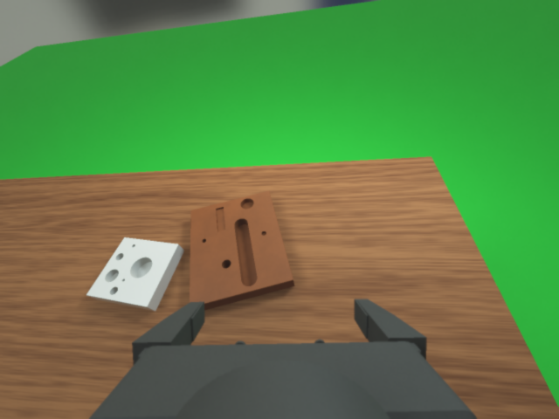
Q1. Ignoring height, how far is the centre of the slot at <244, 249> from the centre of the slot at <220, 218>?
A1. About 9 cm.

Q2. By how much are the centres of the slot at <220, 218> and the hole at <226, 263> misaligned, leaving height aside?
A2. About 10 cm.

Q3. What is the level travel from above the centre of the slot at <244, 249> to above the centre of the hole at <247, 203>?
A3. About 10 cm.

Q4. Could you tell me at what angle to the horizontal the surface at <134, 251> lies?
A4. About 1 deg.

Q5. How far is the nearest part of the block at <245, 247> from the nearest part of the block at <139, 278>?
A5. About 2 cm.

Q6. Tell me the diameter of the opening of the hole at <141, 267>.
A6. About 4 cm.

